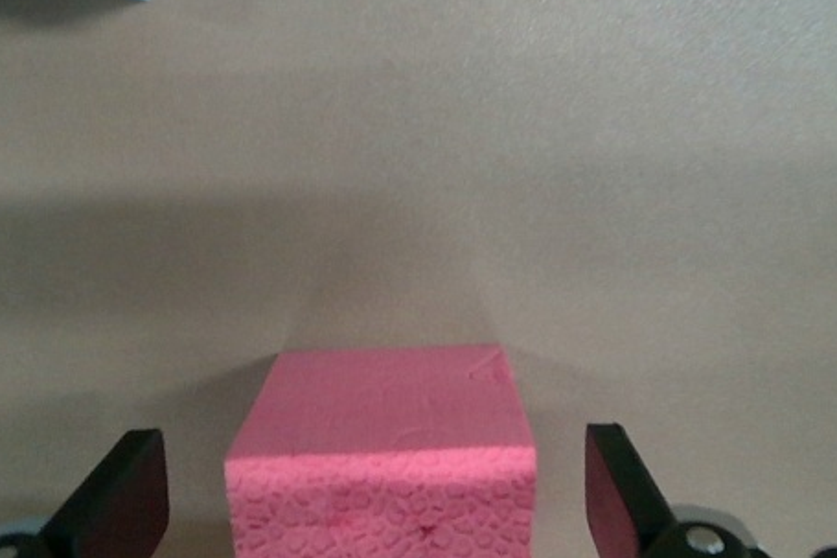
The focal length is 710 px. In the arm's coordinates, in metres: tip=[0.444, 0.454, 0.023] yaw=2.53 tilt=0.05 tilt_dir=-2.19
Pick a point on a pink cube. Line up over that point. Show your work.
Pink cube: at (383, 492)
Spot straight below the gripper: (376, 439)
Gap right in the picture ≈ 0.003 m
Gap up in the picture ≈ 0.005 m (measured parallel to the ground, though from here the point appears below the landing spot)
Picture right, in the arm's axes = (cos(yaw), sin(yaw)) = (cos(2.53), sin(2.53)) = (-0.819, 0.574)
Picture up, in the arm's axes = (-sin(yaw), cos(yaw)) = (-0.574, -0.819)
Move = gap right · picture right + gap up · picture up = 0.003 · (-0.819, 0.574) + 0.005 · (-0.574, -0.819) = (-0.005, -0.002) m
Target = tip + move = (0.444, 0.454) + (-0.005, -0.002) = (0.439, 0.452) m
Length of the move = √((-0.005)² + (-0.002)²) = 0.005 m
Already lined up (within 0.02 m)? 0.005 < 0.02, so yes
